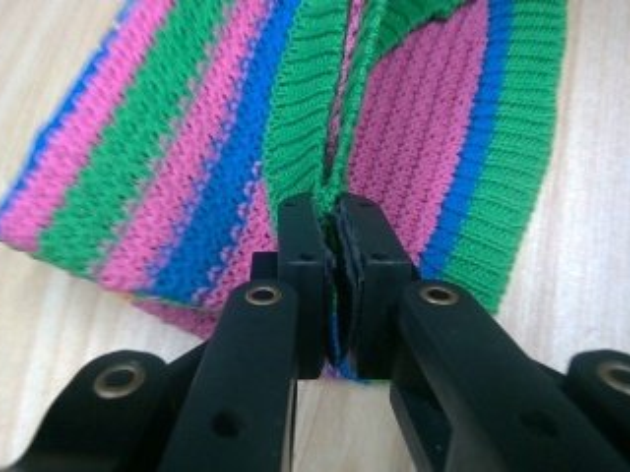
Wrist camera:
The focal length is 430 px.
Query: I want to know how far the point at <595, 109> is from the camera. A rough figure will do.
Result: About 14cm.
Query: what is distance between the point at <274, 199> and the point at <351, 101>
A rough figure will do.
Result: About 3cm.
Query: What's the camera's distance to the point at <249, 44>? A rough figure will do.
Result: About 12cm.
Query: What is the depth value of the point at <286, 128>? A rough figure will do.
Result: About 11cm.
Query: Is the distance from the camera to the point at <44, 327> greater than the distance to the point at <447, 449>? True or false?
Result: True.
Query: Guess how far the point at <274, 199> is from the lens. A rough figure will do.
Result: About 11cm.
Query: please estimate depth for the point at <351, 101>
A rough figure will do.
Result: About 12cm.
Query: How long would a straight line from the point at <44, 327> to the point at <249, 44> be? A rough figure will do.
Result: About 11cm.
